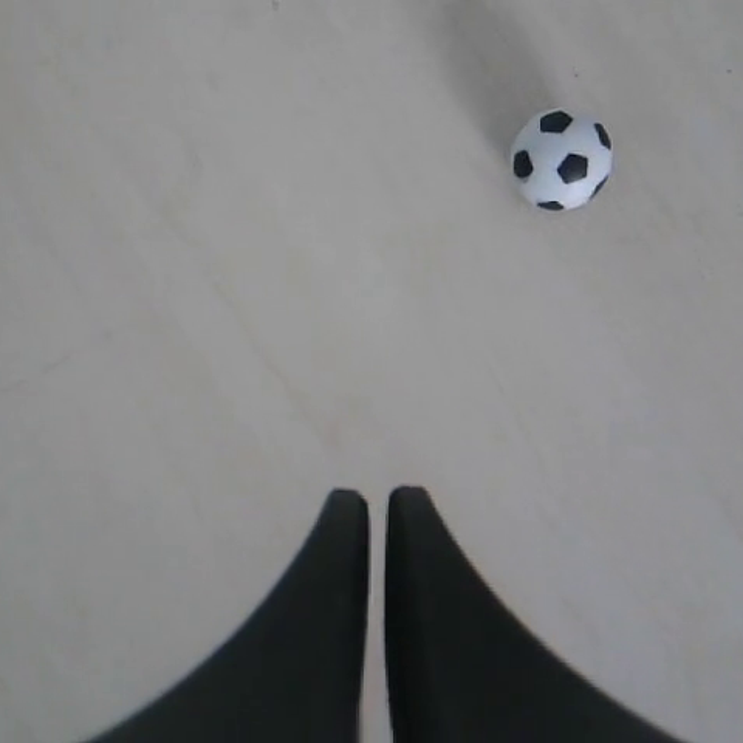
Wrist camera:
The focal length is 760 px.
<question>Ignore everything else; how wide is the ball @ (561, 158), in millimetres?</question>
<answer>35 mm</answer>
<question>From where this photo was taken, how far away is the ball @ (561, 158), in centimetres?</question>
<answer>26 cm</answer>
